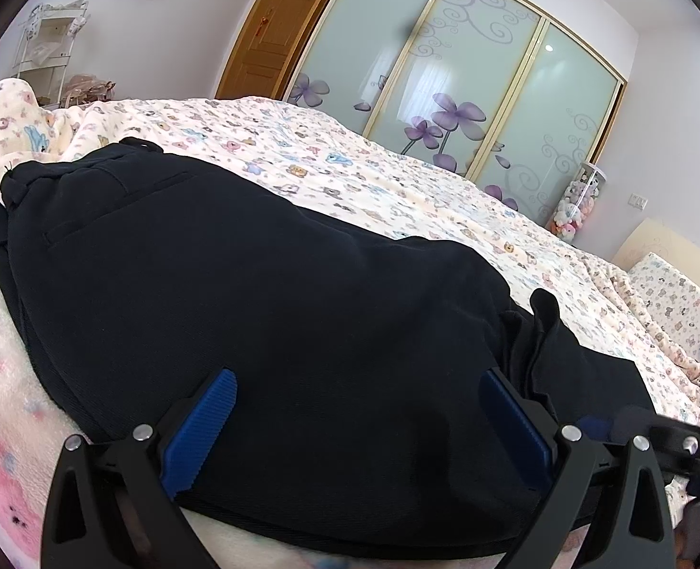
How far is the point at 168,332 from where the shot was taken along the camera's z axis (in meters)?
0.11

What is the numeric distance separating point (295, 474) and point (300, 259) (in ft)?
0.40

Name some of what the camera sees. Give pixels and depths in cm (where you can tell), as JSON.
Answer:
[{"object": "dark navy fabric pants", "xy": [245, 284], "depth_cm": 14.6}, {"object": "brown wooden door", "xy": [269, 41]}, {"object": "cream cartoon-print blanket", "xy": [407, 180]}, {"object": "white metal shelf rack", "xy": [50, 51]}]

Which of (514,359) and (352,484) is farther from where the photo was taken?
(514,359)

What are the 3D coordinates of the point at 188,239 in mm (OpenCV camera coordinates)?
(-93, -26, 148)

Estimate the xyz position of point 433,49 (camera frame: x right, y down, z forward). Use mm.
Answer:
(593, -1725, 1568)

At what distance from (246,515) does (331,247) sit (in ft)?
0.55

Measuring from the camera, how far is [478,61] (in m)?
1.53

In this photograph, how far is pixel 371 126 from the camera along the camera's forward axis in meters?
1.96

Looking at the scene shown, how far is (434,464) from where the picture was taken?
4.28 inches

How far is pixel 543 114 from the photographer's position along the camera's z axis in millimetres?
1597

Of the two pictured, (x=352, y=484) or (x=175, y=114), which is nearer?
(x=352, y=484)

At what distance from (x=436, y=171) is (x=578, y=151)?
1665 millimetres

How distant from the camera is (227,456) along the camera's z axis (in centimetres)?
8.7

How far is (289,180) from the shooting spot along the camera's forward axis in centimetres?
36.5

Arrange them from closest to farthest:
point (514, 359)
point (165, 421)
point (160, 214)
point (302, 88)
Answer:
point (165, 421), point (160, 214), point (514, 359), point (302, 88)

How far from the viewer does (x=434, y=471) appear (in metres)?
0.10

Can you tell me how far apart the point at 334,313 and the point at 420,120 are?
2164 millimetres
